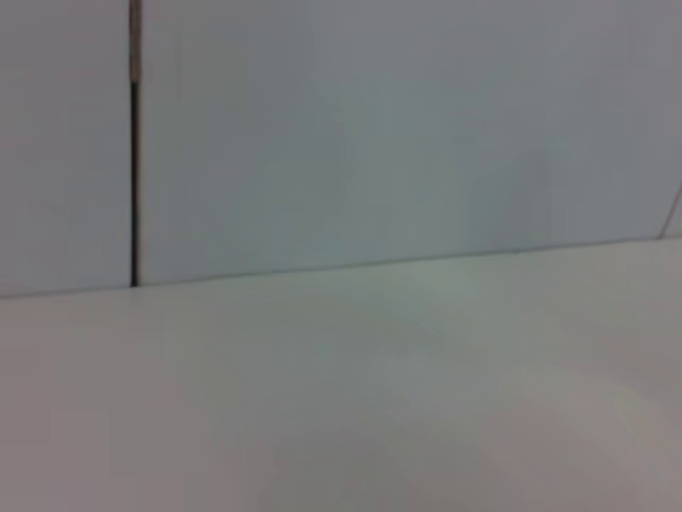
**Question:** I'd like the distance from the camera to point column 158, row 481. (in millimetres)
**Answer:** 232 mm

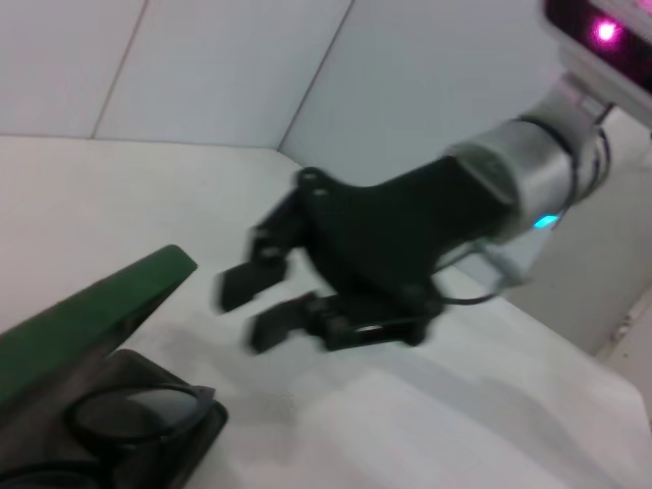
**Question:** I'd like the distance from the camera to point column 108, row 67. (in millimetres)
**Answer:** 530 mm

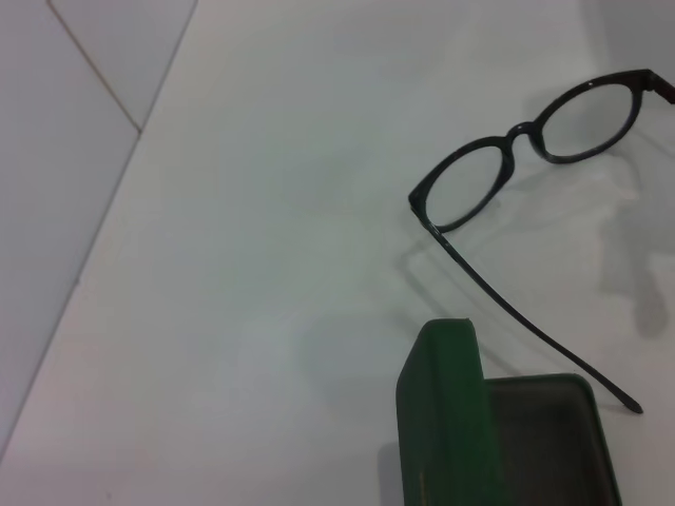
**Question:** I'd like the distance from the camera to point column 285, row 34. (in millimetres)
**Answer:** 530 mm

